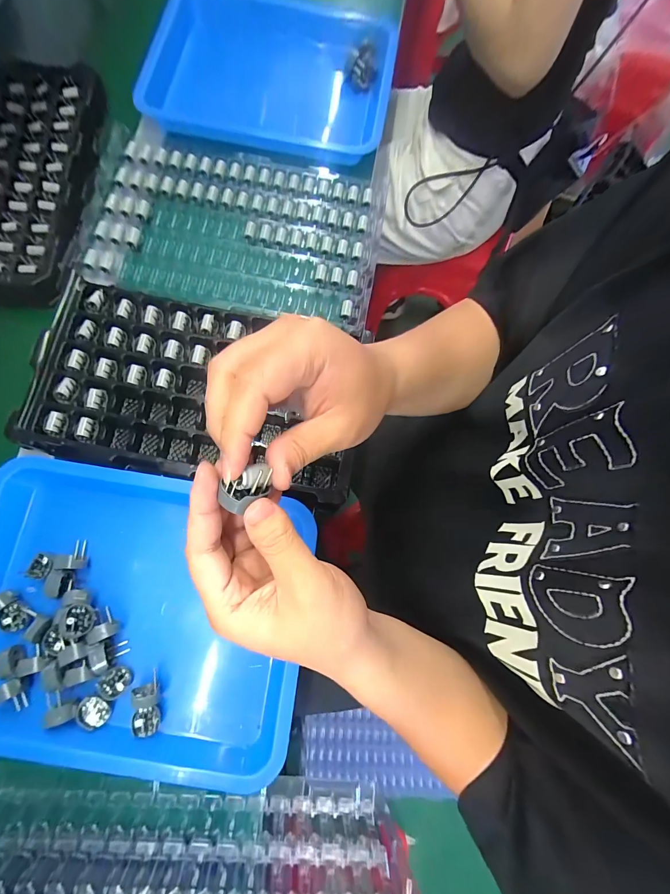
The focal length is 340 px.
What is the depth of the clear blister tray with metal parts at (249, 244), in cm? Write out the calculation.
Opposite edges: (86, 207), (373, 256)
Actual size ≈ 36.8 cm
Size in the image = √((373 - 86)² + (256 - 207)²) = 291 px
Depth = focal length · actual size / size in the image = 340 · 36.8 / 291 = 43.0 cm
